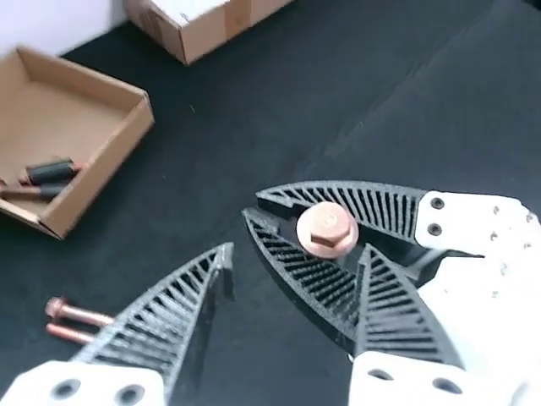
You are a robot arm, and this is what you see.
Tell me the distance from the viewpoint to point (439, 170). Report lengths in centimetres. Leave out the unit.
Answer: 37.2
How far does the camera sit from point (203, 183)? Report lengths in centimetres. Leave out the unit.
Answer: 35.4
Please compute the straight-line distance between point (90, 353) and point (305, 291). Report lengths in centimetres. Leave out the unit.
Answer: 6.7
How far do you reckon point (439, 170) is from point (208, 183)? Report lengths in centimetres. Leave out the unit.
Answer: 22.2
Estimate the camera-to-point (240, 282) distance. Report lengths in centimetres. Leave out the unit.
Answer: 31.6
